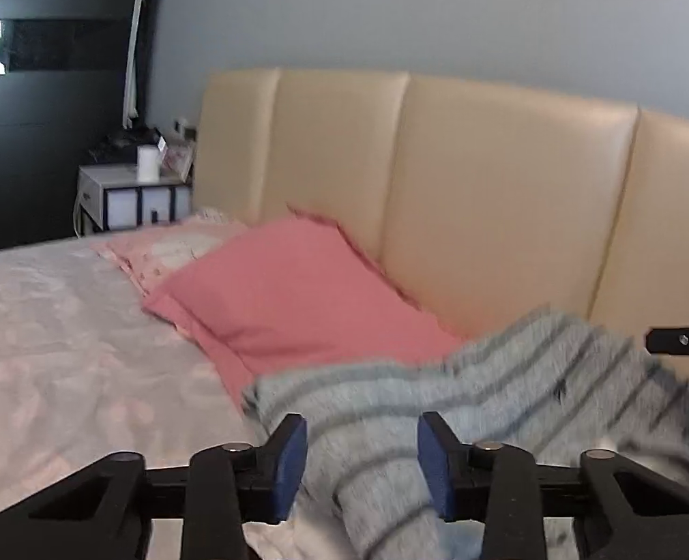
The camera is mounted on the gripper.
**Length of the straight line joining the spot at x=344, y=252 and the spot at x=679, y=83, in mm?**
Roughly 671 mm in a straight line.

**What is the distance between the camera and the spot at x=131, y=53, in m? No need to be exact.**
Its depth is about 2.08 m.

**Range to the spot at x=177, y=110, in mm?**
Somewhere near 1956 mm.

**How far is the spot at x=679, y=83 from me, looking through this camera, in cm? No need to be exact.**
Maybe 64 cm.

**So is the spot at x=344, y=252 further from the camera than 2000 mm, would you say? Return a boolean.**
false

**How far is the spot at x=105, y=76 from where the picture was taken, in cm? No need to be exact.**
The depth is 204 cm.

